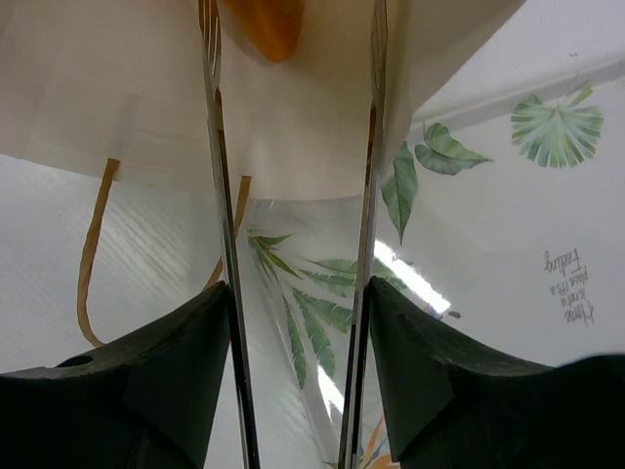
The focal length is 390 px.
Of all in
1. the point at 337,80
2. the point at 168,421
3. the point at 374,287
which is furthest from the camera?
the point at 337,80

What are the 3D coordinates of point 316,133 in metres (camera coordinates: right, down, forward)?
(0.002, -0.071, 0.265)

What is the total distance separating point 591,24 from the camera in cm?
28.0

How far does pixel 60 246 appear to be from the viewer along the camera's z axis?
26.6 centimetres

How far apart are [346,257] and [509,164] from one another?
0.445 ft

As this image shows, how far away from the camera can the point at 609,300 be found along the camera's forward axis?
0.931ft

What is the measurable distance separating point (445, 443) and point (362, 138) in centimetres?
22.4

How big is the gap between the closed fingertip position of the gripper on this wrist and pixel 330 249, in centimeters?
12.7

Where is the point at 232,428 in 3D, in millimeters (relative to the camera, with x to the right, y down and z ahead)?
(-59, 138, 278)

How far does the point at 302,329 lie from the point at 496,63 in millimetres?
237

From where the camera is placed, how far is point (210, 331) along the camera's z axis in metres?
0.12

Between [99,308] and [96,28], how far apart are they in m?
0.19

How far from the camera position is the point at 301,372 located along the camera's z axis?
27.7cm

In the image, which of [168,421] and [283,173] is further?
[283,173]

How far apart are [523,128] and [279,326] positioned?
227 mm

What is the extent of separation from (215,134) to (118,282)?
0.407 ft

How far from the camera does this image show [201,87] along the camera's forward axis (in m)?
0.26

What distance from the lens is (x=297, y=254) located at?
0.898ft

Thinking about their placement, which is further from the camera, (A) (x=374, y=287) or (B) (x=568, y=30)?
(B) (x=568, y=30)

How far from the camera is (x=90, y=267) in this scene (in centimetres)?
26.8

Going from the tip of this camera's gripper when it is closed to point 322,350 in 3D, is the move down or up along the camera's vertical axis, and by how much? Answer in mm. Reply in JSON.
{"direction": "down", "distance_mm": 62}

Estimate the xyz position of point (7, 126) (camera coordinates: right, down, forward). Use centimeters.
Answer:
(-20.8, -7.5, 25.9)

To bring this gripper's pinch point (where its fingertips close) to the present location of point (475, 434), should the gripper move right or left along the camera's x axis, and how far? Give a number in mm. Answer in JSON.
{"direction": "right", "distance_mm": 30}

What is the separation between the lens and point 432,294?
27.8cm

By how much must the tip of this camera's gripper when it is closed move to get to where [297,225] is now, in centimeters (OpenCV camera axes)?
(-0.7, -2.8, 12.4)

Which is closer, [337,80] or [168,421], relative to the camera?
[168,421]

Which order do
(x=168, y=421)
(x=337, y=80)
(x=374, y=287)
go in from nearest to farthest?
(x=168, y=421)
(x=374, y=287)
(x=337, y=80)
